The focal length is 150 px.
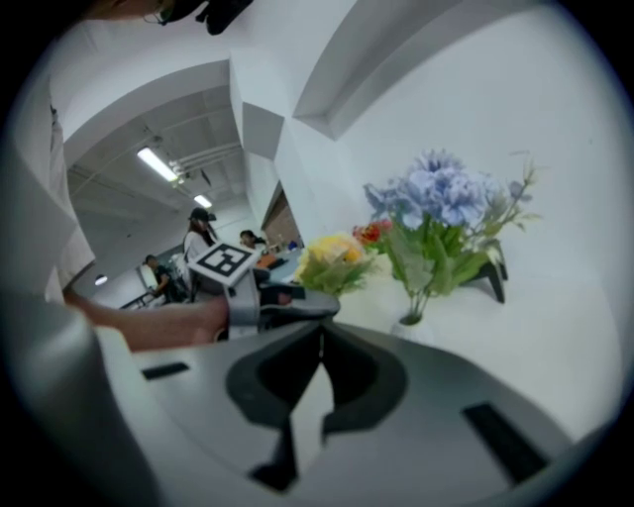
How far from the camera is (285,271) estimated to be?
3.555ft

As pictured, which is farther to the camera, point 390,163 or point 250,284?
point 390,163

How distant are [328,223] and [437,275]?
50.1cm

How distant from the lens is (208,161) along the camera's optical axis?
2259 mm

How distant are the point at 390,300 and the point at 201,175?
419.3 centimetres

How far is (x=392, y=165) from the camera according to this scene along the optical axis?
0.416 meters

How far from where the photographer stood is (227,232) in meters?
4.791

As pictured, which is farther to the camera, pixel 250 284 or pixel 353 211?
pixel 353 211

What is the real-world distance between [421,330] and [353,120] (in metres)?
0.659

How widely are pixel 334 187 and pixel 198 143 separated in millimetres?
3179

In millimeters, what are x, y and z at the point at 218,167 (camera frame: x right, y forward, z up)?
(-2407, 2858, 1941)

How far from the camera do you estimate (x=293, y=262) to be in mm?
1240

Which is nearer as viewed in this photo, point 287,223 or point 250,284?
point 250,284

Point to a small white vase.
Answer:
(409, 323)

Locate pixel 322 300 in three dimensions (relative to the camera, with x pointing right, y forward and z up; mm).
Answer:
(3, 182, -64)

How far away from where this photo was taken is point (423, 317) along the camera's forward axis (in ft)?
0.475

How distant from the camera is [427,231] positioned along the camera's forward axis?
10.6 centimetres

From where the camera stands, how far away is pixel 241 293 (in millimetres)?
129
